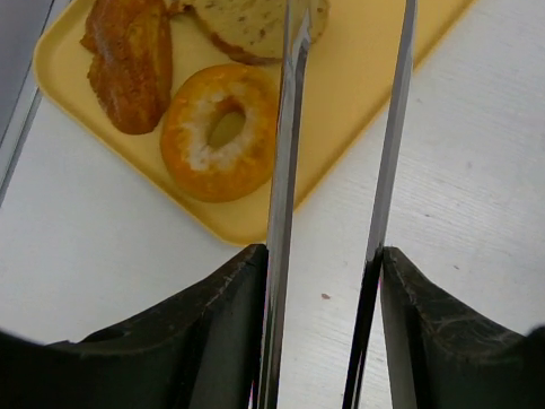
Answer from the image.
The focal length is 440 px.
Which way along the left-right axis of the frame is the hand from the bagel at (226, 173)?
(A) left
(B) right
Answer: (B)
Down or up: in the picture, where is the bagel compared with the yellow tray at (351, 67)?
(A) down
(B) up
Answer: (A)
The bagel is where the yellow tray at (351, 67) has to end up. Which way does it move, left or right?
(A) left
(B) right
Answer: (A)
